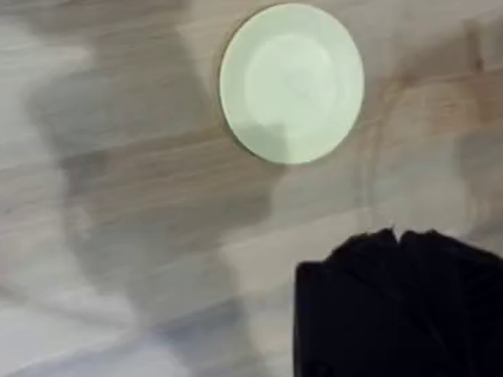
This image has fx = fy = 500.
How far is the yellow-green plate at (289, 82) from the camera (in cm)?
36.1
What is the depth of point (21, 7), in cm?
30.1
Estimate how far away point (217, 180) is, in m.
0.37
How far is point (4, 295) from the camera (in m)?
0.34
